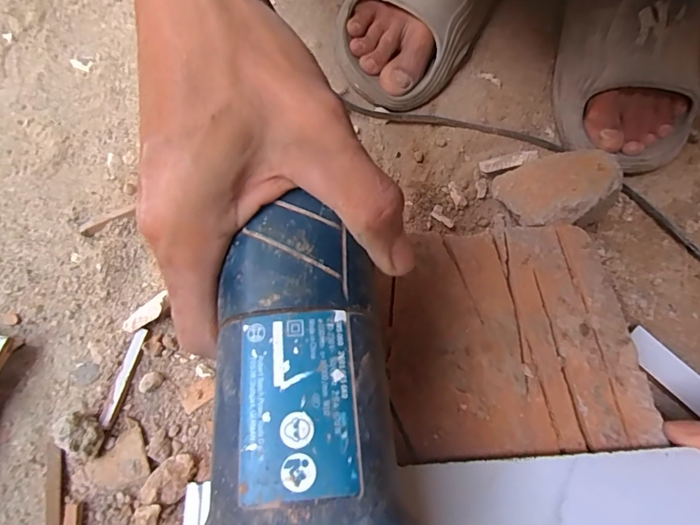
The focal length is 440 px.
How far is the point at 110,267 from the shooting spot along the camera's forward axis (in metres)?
0.331

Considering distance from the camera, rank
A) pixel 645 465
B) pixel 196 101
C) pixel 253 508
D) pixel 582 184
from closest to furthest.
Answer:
pixel 253 508 → pixel 196 101 → pixel 645 465 → pixel 582 184

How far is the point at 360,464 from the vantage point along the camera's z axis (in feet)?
0.427

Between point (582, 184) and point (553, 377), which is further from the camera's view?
point (582, 184)

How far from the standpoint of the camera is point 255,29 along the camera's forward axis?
15.1 centimetres

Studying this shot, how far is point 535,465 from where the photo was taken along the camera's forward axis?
21.1cm

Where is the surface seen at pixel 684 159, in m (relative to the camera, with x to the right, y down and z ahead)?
(0.311, -0.096, 0.411)

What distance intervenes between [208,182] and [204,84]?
0.110 feet

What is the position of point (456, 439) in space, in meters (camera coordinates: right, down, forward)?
(0.054, 0.089, 0.221)

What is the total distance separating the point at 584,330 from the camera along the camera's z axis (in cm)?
25.4

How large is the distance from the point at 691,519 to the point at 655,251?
23.2 centimetres

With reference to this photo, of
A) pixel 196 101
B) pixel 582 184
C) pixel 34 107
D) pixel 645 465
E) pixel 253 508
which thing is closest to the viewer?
pixel 253 508

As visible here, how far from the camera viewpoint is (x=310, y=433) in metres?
0.132

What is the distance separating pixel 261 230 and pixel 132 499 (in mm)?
222

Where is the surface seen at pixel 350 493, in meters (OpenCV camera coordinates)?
(0.000, 0.067, 0.126)

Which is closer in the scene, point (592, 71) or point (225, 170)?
point (225, 170)

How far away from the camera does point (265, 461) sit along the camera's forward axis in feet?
0.422

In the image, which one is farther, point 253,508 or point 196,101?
point 196,101

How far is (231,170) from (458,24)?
0.343 m

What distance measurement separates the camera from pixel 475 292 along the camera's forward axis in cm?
26.1

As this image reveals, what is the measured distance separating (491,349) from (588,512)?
8.5cm

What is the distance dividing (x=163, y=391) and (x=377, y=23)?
1.193 ft

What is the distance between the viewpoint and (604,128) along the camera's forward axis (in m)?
0.388
